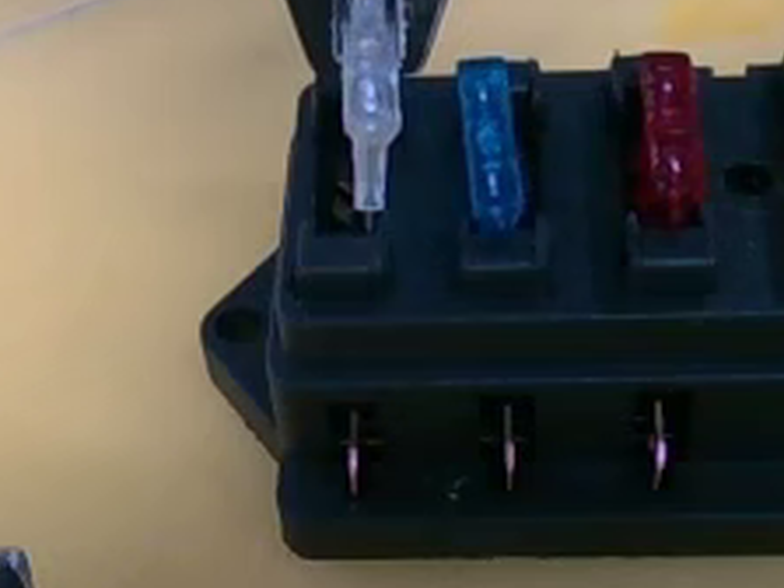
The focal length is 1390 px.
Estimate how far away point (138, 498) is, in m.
0.15
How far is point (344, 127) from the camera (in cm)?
13.7
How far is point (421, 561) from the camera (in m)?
0.14
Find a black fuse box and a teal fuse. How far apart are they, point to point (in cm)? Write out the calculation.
Black fuse box: pixel (782, 376), depth: about 13.4 cm
Teal fuse: pixel (488, 89), depth: about 13.7 cm
Offset across the image: about 4.0 cm
Depth offset = 13.7 - 13.4 = 0.3 cm
Straight-line distance = sqrt(offset across the image^2 + depth offset^2) = sqrt(4.0^2 + 0.3^2) = 4.0 cm
